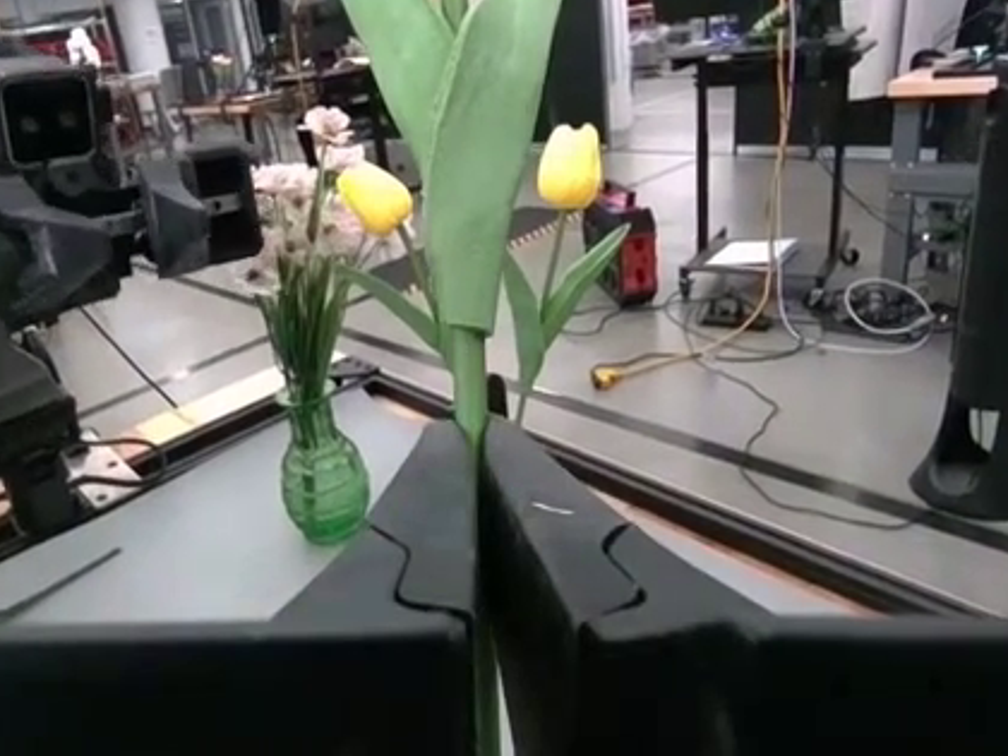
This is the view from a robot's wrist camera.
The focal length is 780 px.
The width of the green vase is 3 inches.
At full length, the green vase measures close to 5 inches.
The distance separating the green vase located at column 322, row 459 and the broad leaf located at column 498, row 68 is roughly 22 inches.
